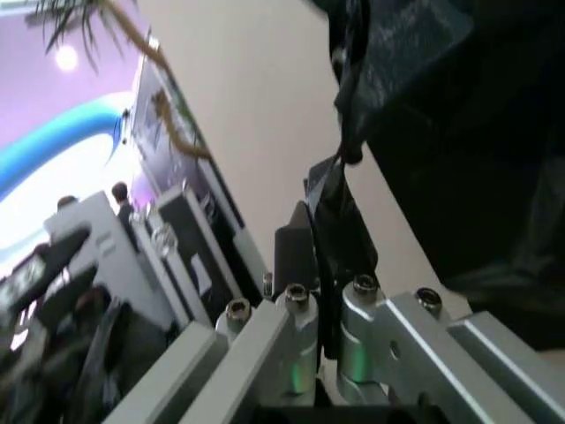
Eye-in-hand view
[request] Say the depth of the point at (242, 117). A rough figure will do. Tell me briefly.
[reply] Maybe 24in.
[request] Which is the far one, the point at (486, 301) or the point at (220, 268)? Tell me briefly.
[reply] The point at (220, 268) is the more distant one.
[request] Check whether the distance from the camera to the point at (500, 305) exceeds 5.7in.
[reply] Yes
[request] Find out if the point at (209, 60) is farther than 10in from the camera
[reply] Yes
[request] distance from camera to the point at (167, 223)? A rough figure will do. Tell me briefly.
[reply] Its depth is about 37in.
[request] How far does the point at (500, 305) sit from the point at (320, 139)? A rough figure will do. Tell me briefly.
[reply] The distance is about 11in.
